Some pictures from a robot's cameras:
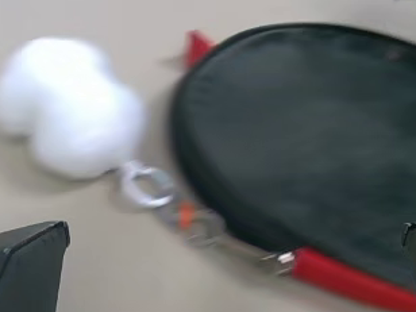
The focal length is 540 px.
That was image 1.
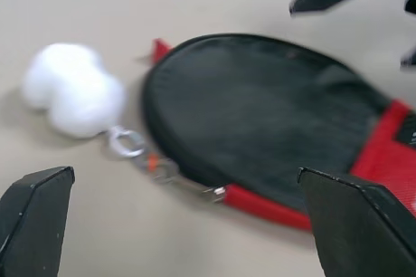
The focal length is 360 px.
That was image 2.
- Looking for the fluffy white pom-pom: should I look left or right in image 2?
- Left.
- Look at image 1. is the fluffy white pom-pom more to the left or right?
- Left.
